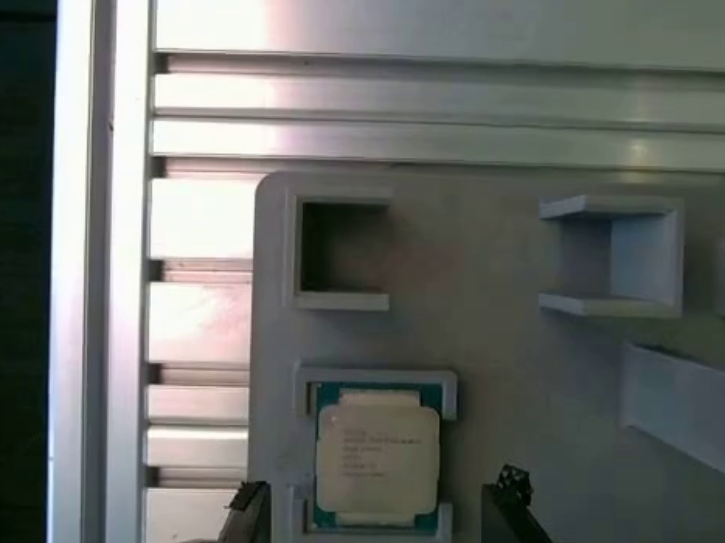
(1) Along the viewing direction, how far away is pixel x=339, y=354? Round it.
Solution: ~23 centimetres
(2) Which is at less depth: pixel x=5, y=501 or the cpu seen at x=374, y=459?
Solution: the cpu seen at x=374, y=459
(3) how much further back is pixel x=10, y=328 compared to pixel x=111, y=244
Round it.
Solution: ~80 centimetres
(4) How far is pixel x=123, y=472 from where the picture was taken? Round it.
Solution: ~24 centimetres
